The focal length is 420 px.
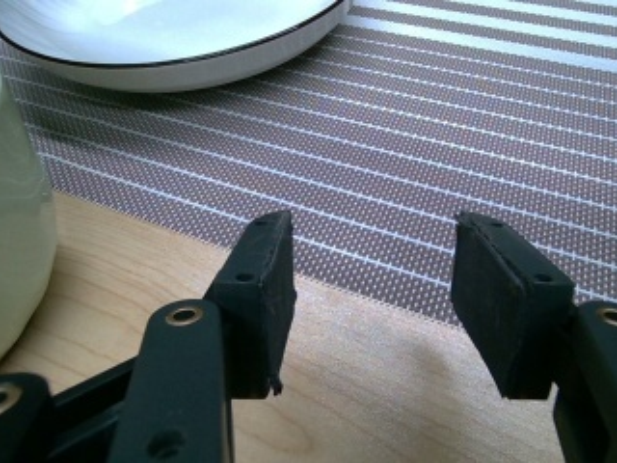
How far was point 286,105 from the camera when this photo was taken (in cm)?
19.0

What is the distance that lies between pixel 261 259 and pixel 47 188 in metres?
0.08

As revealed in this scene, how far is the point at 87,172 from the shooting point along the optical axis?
0.17 m

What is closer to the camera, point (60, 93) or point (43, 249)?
point (43, 249)

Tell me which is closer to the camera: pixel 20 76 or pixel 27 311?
pixel 27 311

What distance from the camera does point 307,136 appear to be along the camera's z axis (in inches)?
6.94

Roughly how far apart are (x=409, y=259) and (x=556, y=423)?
71mm

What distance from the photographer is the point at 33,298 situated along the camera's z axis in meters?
0.12

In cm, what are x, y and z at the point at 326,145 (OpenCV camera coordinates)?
(0.8, -3.5, 17.2)

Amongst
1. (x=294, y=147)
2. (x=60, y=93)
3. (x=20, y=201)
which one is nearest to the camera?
(x=20, y=201)

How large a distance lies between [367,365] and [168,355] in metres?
0.07

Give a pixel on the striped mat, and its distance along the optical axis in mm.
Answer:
(473,126), 171 mm

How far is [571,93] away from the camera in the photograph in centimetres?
17.9

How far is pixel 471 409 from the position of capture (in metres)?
0.11

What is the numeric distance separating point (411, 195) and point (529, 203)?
42 mm

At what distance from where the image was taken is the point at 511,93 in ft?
0.60

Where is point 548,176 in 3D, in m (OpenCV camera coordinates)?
(0.091, -0.021, 0.152)

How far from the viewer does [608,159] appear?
0.15 meters

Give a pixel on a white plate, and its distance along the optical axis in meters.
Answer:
[153,29], 0.227 meters
